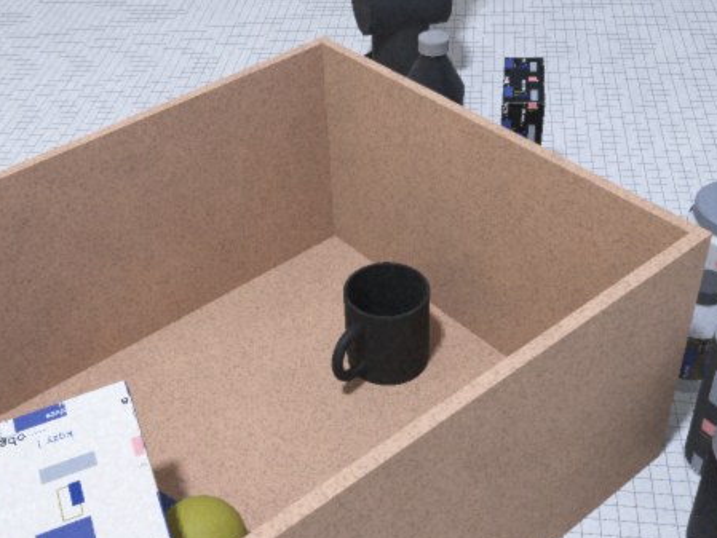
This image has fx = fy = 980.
In camera coordinates, the spot at (178, 27) has a depth of 1408 millimetres.
The distance from the camera to the spot at (160, 390) is 846 millimetres.
Of the mug at (384, 339) and the spot at (109, 524), the one nearer the lens is the spot at (109, 524).
The z-distance from the camera to the spot at (443, 374) is 850 millimetres.
The spot at (443, 374) and the mug at (384, 339) are 75 millimetres apart.
